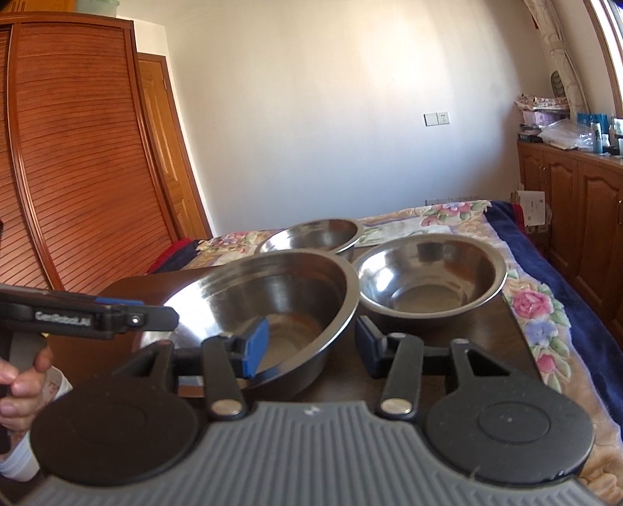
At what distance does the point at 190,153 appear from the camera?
7.209ft

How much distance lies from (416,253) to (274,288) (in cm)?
13.4

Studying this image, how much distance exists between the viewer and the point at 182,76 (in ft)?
6.286

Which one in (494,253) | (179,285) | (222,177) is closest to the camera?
(494,253)

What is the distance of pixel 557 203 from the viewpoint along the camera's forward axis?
3.785 ft

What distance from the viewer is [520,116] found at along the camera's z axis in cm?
142.6

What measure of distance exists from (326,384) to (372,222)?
3.675 feet

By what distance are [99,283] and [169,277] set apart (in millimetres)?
742

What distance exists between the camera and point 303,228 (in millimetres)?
372

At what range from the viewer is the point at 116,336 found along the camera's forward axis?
29.9 cm

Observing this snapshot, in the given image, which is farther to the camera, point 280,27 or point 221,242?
point 280,27

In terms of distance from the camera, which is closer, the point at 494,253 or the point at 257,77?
the point at 494,253

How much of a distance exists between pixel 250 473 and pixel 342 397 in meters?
0.140

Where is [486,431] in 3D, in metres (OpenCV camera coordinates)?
(0.036, 0.037, 0.044)

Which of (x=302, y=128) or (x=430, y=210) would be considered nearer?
(x=430, y=210)

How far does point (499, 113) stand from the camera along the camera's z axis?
58.34 inches

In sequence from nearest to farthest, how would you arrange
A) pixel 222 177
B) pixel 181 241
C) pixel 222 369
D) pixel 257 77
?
pixel 222 369 < pixel 181 241 < pixel 257 77 < pixel 222 177

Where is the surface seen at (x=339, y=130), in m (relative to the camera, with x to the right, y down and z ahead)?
(0.159, -0.867, 1.848)

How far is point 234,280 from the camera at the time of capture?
21.3cm

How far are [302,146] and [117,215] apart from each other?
1.362 m

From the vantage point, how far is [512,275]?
64.6 cm

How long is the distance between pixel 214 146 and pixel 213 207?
533mm

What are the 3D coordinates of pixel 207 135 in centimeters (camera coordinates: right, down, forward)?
(-89.3, -99.0, 209.3)
